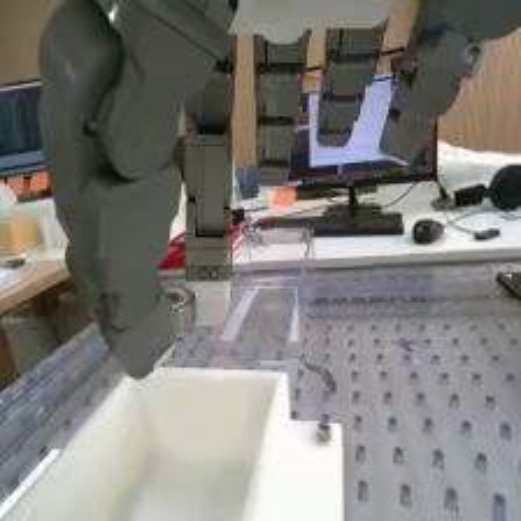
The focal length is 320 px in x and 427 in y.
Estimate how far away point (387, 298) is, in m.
0.397
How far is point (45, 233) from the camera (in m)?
1.259
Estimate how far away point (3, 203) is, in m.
1.300
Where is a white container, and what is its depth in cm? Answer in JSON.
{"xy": [175, 443], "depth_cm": 20.8}
